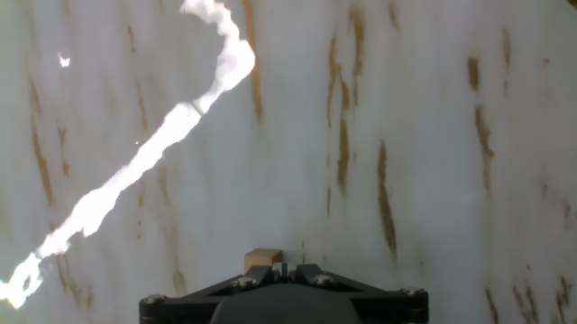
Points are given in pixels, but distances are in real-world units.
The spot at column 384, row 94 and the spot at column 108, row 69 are 8.4 inches apart.
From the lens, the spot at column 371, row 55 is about 10.1 inches away.
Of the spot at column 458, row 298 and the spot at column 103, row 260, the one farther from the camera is the spot at column 103, row 260.
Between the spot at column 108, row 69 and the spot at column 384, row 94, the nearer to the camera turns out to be the spot at column 384, row 94.
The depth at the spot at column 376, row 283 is 10.1 inches.
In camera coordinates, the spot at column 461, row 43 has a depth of 9.5 inches.
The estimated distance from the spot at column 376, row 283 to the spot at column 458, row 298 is 1.9 inches.
